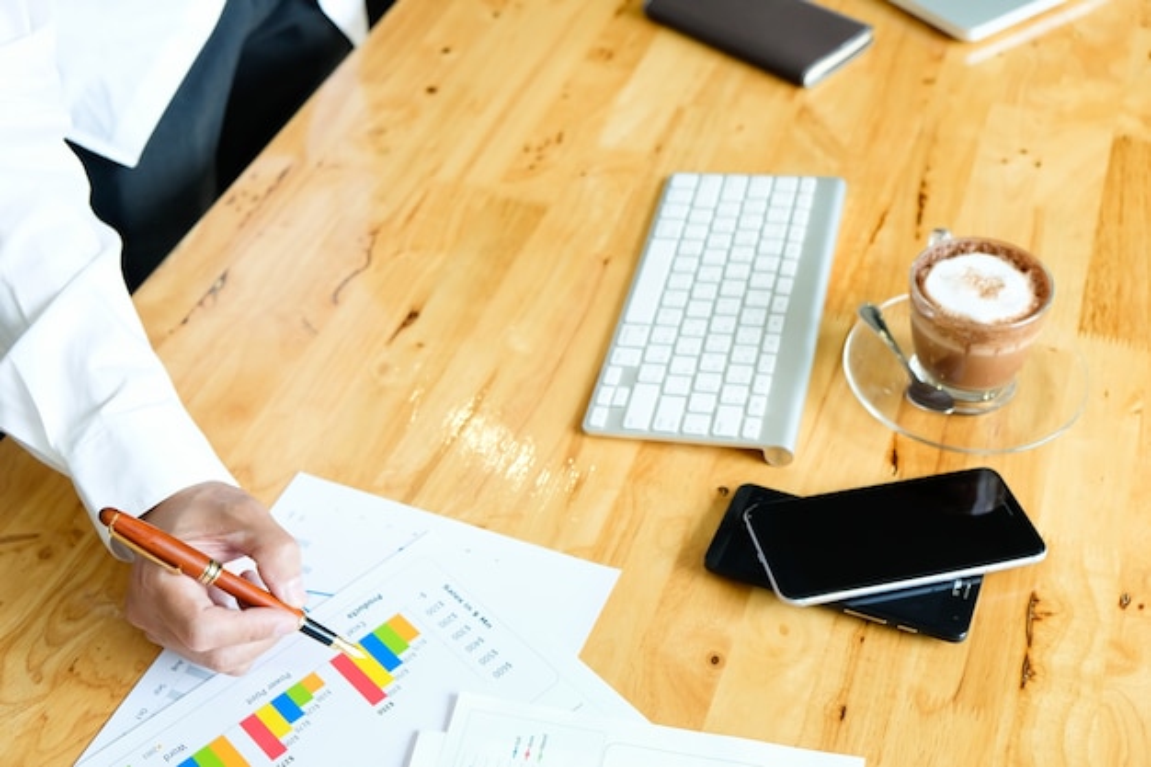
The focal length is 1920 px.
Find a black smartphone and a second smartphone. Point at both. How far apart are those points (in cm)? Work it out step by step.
Black smartphone: pixel (890, 536), depth ≈ 103.4 cm
Second smartphone: pixel (877, 609), depth ≈ 100.6 cm
Difference in the image plane ≈ 3.8 cm
Depth difference = 103.4 − 100.6 = 2.8 cm
Straight-line distance = √(difference in the image plane² + depth difference²) = √(3.8² + 2.8²) = 4.7 cm
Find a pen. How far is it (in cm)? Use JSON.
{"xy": [208, 572], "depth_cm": 100.7}
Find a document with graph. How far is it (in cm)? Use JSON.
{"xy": [372, 539], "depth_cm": 107.9}
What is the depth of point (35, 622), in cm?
105.2
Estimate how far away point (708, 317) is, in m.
1.180
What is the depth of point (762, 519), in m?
1.051
